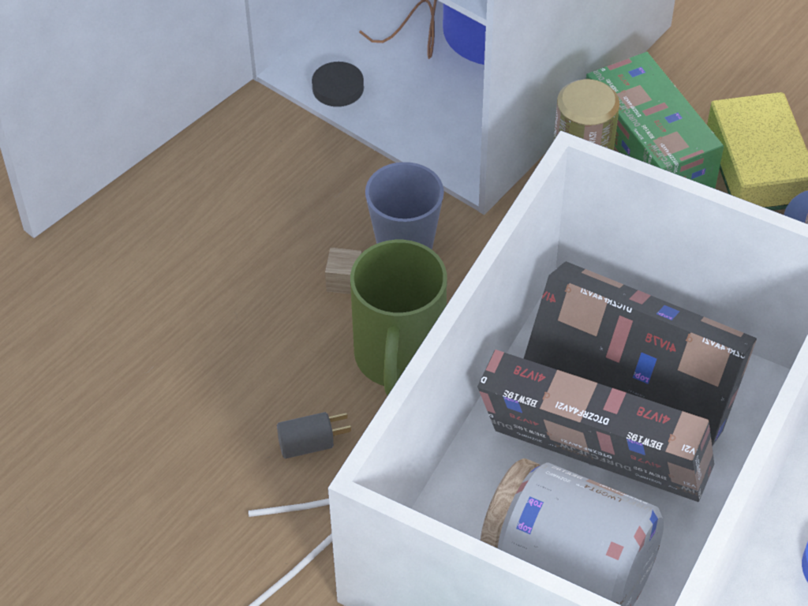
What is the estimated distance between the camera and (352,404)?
145.4 cm

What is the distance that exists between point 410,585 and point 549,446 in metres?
0.202

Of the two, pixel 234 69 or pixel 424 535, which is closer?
pixel 424 535

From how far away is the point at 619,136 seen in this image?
156.7 cm

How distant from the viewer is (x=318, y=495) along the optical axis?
1.402 metres

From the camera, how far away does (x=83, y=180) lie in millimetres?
1568

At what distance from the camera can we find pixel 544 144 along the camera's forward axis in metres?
1.610

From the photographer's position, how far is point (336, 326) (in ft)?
4.933

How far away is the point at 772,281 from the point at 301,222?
1.413 feet

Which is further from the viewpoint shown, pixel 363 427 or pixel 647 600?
pixel 363 427

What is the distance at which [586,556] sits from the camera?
48.93 inches

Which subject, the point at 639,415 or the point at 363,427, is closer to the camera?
the point at 639,415

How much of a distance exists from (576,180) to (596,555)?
33.6cm

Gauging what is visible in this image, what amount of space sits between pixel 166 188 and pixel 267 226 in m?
0.106

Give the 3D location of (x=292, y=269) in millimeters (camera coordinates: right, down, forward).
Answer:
(-99, -30, 1542)

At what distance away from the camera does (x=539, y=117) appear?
156.6 centimetres

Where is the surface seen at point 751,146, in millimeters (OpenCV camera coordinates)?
(314, -141, 1570)
